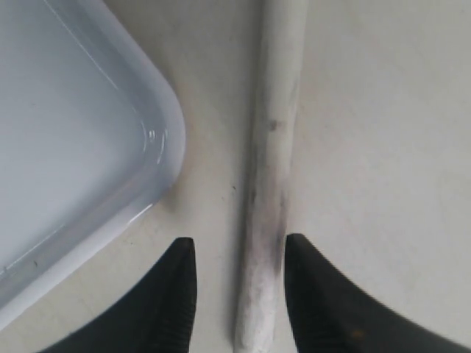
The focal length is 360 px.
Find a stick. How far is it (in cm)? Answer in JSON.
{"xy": [280, 64], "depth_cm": 12.6}
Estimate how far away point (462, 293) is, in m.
0.13
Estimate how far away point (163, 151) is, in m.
0.12
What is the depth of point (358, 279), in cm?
13.1
